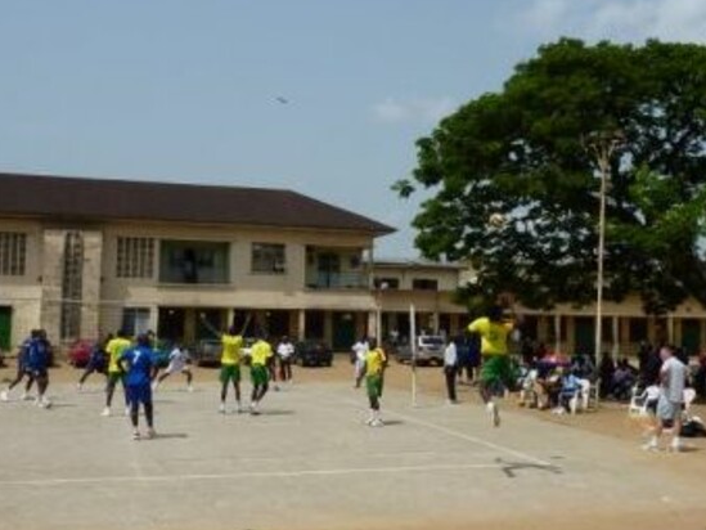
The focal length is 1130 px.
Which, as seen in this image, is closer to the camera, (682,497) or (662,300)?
(682,497)

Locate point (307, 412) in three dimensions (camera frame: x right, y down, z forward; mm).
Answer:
(-968, 3182, 24441)

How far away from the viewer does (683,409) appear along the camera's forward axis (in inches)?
740

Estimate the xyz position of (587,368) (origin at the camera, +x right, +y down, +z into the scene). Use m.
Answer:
(6.36, 2.82, 30.31)

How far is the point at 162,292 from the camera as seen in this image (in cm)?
5896

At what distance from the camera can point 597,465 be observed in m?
15.9

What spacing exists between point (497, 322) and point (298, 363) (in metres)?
34.7

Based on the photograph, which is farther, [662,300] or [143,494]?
[662,300]

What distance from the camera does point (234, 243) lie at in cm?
6039

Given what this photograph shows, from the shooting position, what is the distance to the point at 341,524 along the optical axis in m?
11.3

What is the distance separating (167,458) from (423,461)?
11.8 feet

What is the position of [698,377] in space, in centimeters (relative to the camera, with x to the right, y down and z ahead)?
(1000, 326, 3207)

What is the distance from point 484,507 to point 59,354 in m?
44.2

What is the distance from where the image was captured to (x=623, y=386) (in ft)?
99.5

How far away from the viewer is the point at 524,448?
1761 centimetres

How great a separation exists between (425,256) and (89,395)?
11186 millimetres

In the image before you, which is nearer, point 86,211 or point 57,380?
point 57,380

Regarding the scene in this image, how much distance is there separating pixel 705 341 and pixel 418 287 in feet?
66.5

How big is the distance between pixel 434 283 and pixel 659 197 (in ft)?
155

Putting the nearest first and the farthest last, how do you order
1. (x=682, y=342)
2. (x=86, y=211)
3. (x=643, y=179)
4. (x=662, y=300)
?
(x=643, y=179) → (x=662, y=300) → (x=86, y=211) → (x=682, y=342)

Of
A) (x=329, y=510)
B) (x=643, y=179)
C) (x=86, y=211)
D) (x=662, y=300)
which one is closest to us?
(x=329, y=510)

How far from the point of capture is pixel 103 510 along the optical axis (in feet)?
39.1

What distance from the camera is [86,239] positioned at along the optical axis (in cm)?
5717
